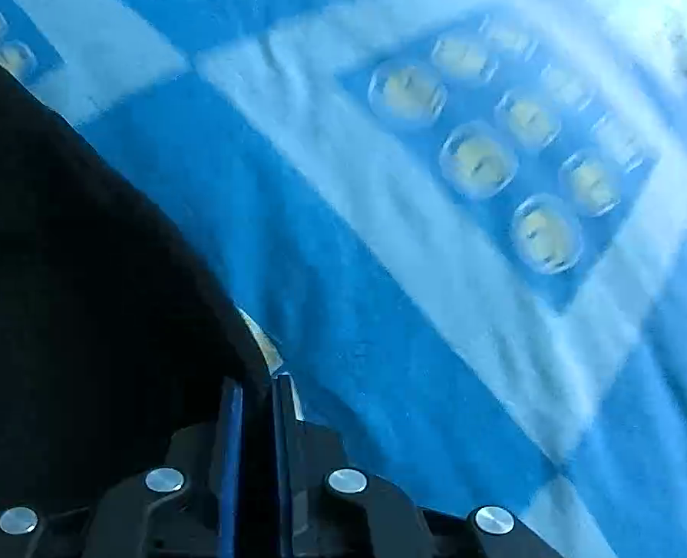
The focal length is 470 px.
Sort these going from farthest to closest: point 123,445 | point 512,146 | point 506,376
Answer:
1. point 512,146
2. point 506,376
3. point 123,445

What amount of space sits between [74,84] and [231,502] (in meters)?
0.179

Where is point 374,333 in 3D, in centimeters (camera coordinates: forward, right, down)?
(14.9, 1.0, 1.7)

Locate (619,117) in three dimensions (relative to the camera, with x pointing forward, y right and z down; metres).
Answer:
(0.232, 0.167, -0.091)

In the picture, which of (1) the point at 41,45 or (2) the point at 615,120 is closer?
(1) the point at 41,45

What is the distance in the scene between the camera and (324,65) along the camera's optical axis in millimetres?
192

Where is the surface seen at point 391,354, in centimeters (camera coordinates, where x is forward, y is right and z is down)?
(14.7, 1.6, 2.4)

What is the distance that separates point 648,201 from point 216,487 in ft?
0.789

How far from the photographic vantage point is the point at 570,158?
0.670 feet

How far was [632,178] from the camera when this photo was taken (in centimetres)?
21.2

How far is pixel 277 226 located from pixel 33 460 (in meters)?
0.107

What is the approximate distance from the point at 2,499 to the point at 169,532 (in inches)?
2.96

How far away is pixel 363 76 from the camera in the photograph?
195 mm

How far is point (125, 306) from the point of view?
0.129m

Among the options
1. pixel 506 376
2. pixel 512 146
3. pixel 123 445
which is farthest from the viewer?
pixel 512 146

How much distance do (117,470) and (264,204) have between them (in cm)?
9.8

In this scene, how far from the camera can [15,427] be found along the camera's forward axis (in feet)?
0.341

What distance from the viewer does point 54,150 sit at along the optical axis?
13.8cm

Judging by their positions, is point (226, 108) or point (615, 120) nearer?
point (226, 108)

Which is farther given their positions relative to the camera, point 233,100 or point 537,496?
point 233,100

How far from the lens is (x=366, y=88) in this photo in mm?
192

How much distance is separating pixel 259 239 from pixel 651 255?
184mm

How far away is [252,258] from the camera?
0.150m
